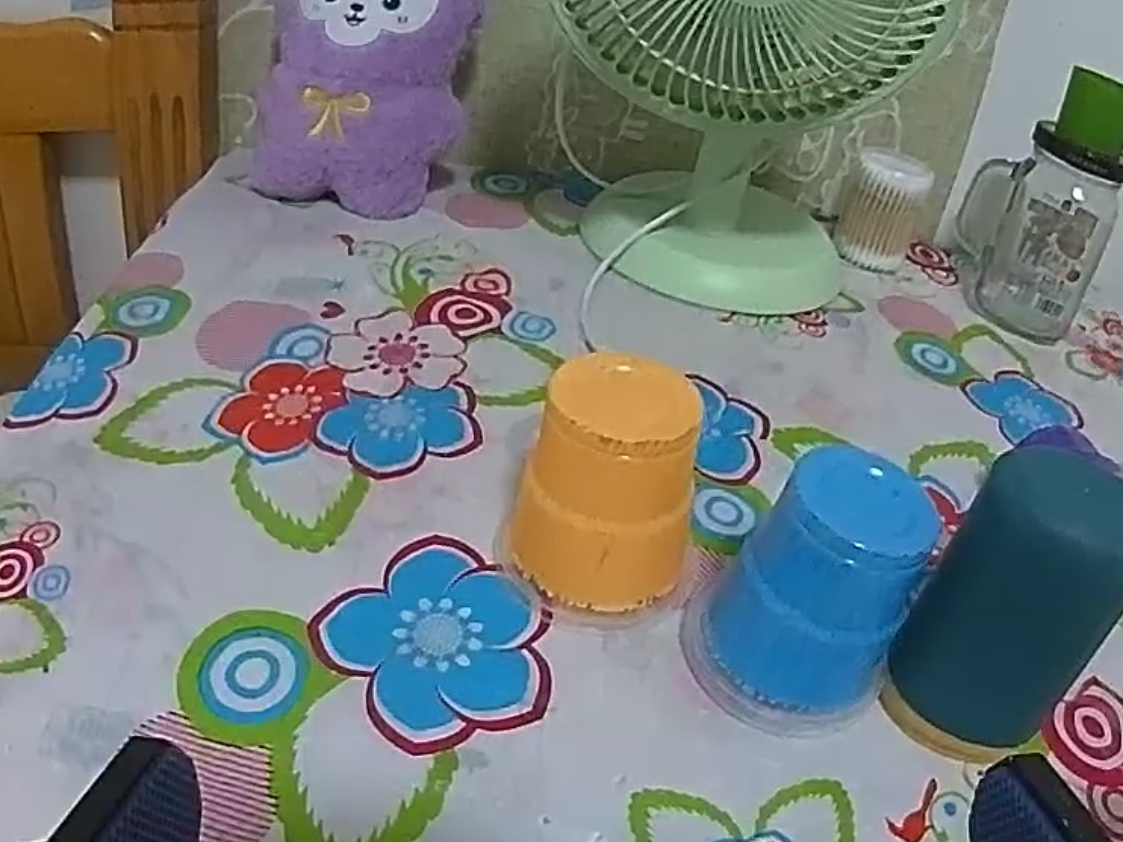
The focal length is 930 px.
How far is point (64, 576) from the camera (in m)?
0.32
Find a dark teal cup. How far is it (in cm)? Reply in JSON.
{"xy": [1022, 601], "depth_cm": 27.0}
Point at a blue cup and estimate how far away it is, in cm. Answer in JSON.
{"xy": [822, 583], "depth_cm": 28.7}
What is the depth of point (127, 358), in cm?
42.9
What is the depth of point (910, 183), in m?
0.60
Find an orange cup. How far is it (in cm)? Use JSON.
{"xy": [607, 479], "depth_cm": 30.8}
